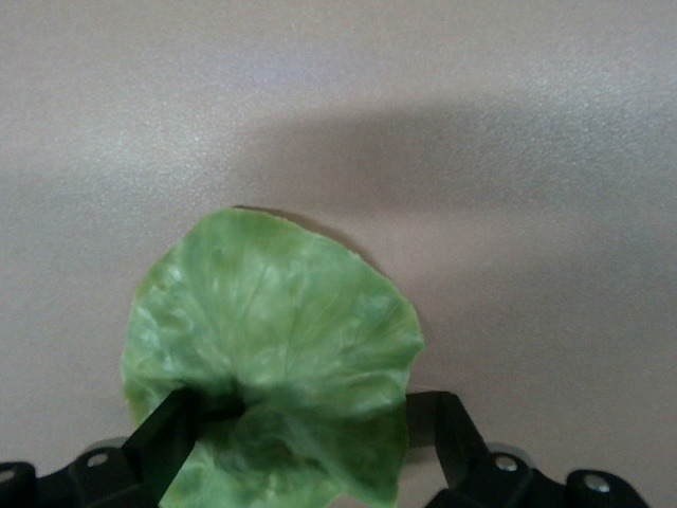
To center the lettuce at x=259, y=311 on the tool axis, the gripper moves 15 millimeters to the left and 49 millimeters up.
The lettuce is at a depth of 127 millimeters.
